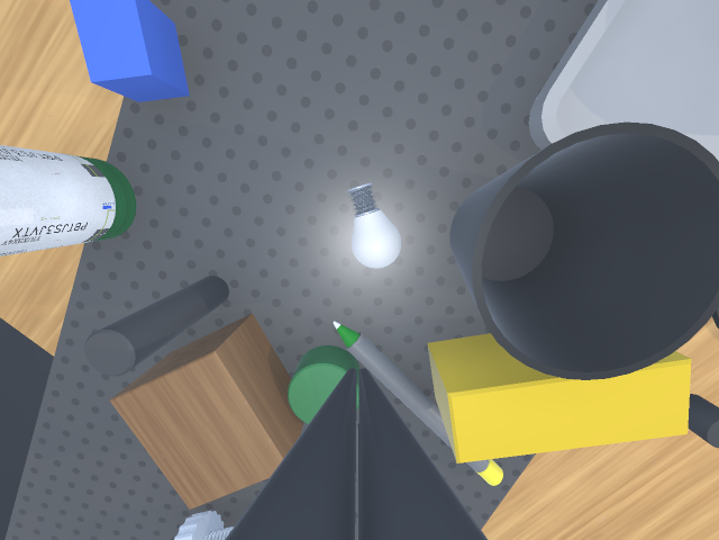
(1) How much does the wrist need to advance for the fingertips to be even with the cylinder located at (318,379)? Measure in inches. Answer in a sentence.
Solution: The along-axis distance from the fingertips to the cylinder located at (318,379) works out to 2.4 inches.
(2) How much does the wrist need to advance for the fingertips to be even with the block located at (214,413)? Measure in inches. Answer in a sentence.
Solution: The along-axis distance from the fingertips to the block located at (214,413) works out to 1.4 inches.
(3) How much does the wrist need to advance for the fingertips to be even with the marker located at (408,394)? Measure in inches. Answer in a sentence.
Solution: The along-axis distance from the fingertips to the marker located at (408,394) works out to 2.7 inches.
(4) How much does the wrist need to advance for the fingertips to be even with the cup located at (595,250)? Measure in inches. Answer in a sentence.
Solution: The along-axis distance from the fingertips to the cup located at (595,250) works out to 1.8 inches.
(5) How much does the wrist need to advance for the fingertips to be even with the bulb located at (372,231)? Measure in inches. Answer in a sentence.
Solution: The along-axis distance from the fingertips to the bulb located at (372,231) works out to 2.3 inches.
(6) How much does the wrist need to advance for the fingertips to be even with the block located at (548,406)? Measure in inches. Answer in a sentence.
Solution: The along-axis distance from the fingertips to the block located at (548,406) works out to 1.1 inches.
